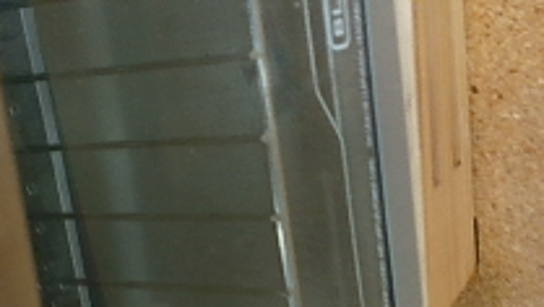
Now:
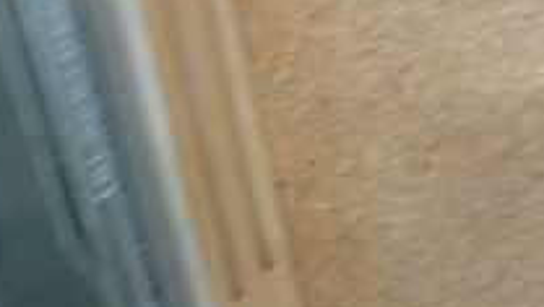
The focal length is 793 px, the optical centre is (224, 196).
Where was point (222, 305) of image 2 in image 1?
[426, 186]
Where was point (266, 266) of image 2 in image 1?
[455, 165]
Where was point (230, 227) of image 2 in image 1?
[437, 116]
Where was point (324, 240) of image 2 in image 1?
[509, 150]
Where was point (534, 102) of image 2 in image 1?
out of view
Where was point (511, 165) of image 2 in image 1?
out of view
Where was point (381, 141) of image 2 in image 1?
out of view
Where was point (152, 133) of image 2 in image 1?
[398, 4]
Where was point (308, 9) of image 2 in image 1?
out of view
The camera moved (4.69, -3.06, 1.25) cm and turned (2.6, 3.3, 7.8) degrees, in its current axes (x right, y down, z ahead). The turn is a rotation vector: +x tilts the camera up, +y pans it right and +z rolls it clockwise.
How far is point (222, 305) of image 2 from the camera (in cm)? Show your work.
In image 1: (426, 186)
Lens distortion: small
Corrected for the turn = (426, 186) rotated by (-2.6, -3.3, -7.8) degrees = (377, 198)
Shift in x = 377 − 222 = 155 px
Pixels from centre = 377 − 224 = 153 px
Depth = (focal length × move right − pixels from centre × move ahead) ÷ shift = (793 × 4.69 − 153 × 1.25) ÷ 155 = (3719.17 − 191.25) ÷ 155 = 3527.92 ÷ 155 = 22.8 cm
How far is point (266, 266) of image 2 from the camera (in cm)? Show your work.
In image 1: (455, 165)
Lens distortion: small
Corrected for the turn = (455, 165) rotated by (-2.6, -3.3, -7.8) degrees = (402, 174)
Shift in x = 402 − 266 = 136 px
Pixels from centre = 402 − 224 = 178 px
Depth = (focal length × move right − pixels from centre × move ahead) ÷ shift = (793 × 4.69 − 178 × 1.25) ÷ 136 = (3719.17 − 222.5) ÷ 136 = 3496.67 ÷ 136 = 25.7 cm
